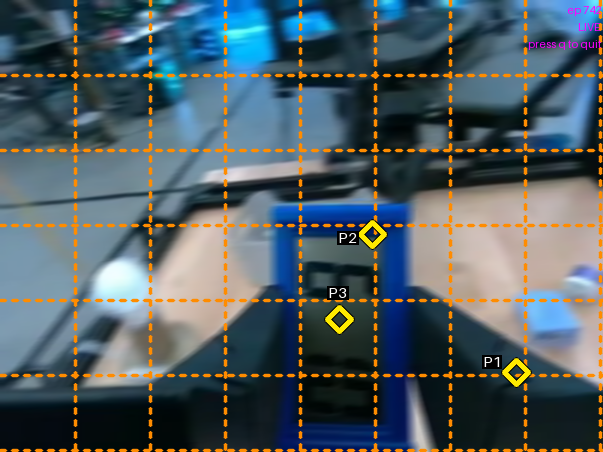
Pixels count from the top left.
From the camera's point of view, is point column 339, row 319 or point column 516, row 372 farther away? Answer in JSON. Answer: {"answer": "point column 339, row 319"}
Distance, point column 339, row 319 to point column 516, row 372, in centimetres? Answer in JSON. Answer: {"answer_cm": 4.6}
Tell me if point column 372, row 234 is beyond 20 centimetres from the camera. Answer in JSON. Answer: {"answer": false}
